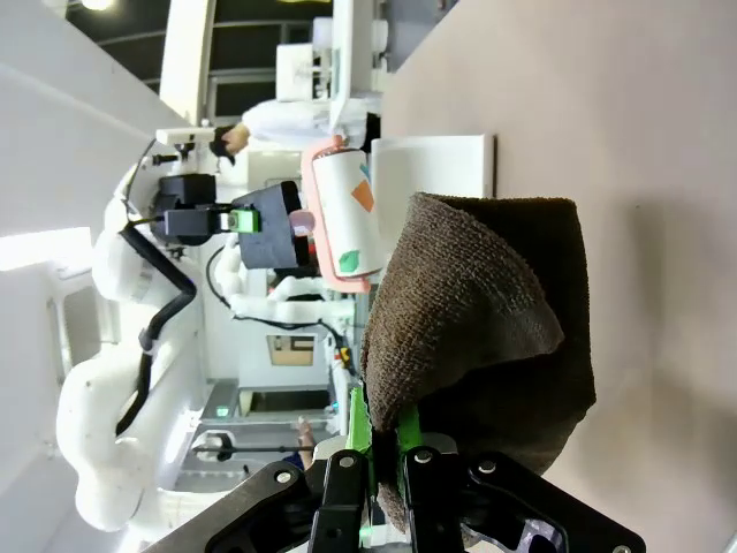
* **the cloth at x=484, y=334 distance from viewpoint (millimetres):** 130
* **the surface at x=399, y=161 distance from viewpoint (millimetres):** 371
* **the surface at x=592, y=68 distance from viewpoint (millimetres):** 195
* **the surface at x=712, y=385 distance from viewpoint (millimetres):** 128
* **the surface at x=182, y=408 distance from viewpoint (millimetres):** 4418
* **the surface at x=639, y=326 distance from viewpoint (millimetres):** 177
